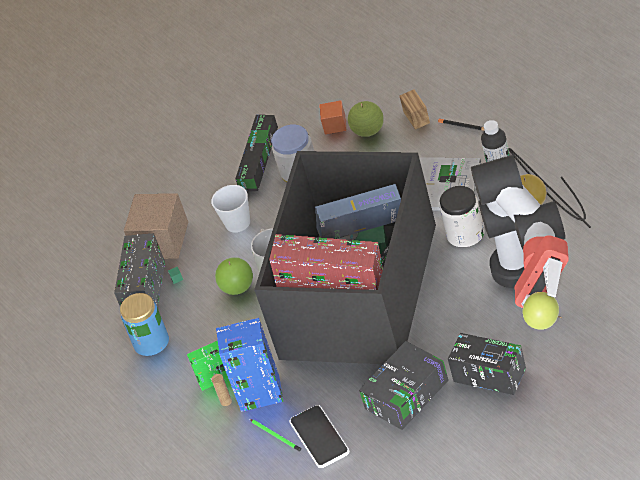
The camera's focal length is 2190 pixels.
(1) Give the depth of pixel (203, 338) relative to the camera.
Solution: 4.56 m.
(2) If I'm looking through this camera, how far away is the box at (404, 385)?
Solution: 4.28 m.
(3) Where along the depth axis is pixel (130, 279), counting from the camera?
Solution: 4.58 m.
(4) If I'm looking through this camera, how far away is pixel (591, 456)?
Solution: 4.15 m.
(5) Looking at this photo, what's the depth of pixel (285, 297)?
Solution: 4.31 m.
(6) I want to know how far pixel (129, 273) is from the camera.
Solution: 4.59 m.
